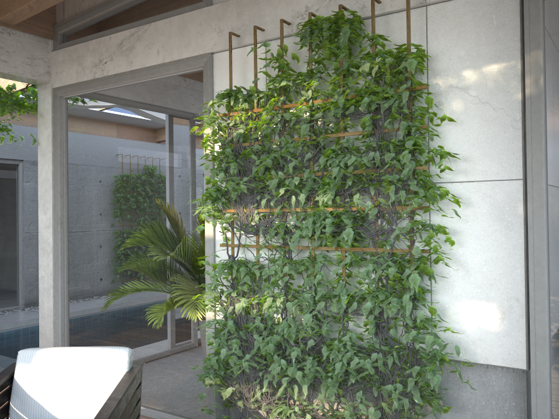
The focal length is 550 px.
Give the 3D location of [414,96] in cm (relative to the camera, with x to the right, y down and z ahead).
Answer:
(72, -60, 295)

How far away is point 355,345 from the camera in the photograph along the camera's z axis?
3093 mm

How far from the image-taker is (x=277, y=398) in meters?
3.30

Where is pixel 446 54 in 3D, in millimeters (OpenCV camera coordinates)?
(889, -829, 2943)

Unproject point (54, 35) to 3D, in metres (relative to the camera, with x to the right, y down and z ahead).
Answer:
(-1.98, -1.54, 4.80)

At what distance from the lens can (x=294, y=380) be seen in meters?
3.28

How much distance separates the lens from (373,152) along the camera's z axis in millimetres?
3009

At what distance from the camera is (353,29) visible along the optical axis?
307cm

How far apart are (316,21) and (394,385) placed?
6.87ft

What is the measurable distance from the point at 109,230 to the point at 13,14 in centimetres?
186

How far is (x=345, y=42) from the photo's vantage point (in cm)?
297

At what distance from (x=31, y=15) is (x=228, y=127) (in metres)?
2.08

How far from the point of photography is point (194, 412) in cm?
396

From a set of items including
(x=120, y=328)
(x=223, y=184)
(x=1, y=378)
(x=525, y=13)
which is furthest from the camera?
(x=120, y=328)

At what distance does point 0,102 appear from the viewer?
4.71 m

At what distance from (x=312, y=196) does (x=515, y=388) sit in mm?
1469

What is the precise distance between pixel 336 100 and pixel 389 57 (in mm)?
399

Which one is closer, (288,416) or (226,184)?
(288,416)

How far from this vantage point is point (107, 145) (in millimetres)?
4470

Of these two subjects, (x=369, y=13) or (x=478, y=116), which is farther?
(x=369, y=13)

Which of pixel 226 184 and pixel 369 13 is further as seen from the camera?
pixel 226 184

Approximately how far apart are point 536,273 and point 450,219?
493mm

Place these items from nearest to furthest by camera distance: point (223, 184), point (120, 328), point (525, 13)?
point (525, 13) → point (223, 184) → point (120, 328)
